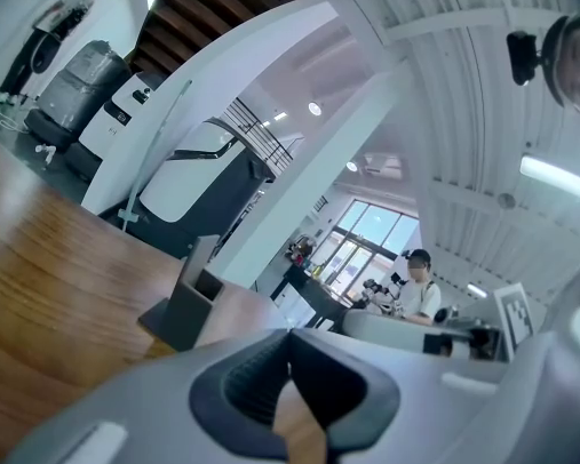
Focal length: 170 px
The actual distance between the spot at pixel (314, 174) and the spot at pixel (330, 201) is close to 6.66 metres.
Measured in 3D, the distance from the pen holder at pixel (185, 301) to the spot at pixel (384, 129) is 5.78 metres.
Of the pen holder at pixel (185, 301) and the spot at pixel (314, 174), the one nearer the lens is the pen holder at pixel (185, 301).
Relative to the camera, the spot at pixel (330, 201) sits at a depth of 7.35 metres.
